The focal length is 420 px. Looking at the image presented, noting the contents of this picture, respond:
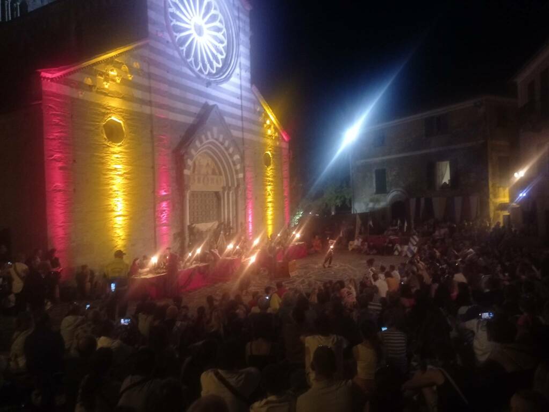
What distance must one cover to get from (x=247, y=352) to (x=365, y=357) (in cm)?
134

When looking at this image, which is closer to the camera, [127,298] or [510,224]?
[127,298]

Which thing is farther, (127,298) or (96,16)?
(96,16)

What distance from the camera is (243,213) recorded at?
21657 mm

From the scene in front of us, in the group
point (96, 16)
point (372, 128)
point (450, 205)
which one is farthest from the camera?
point (372, 128)

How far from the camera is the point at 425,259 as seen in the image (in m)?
13.3

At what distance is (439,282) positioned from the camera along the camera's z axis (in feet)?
29.5

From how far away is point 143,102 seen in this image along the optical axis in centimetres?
1611

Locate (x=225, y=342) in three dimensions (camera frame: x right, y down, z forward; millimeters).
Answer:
(-460, 1273, 3905)

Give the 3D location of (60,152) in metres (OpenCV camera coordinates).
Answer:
(-6.55, -1.64, 12.86)

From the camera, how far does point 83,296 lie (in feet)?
41.7

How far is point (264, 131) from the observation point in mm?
23719

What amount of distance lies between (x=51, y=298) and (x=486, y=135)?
82.5 feet

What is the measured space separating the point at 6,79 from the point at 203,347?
15.6 m

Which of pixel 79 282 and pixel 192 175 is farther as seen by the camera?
pixel 192 175

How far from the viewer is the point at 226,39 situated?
2152 cm

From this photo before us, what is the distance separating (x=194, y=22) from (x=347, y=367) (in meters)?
18.1

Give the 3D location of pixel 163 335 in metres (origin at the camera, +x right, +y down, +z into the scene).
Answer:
(-1.29, 1.50, 4.87)

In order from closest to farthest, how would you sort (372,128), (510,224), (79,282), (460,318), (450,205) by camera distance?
(460,318) → (79,282) → (510,224) → (450,205) → (372,128)

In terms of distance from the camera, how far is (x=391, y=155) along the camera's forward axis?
3243 cm

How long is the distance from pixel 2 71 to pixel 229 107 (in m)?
9.69

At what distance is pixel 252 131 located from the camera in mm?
22813

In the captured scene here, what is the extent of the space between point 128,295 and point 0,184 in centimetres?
530
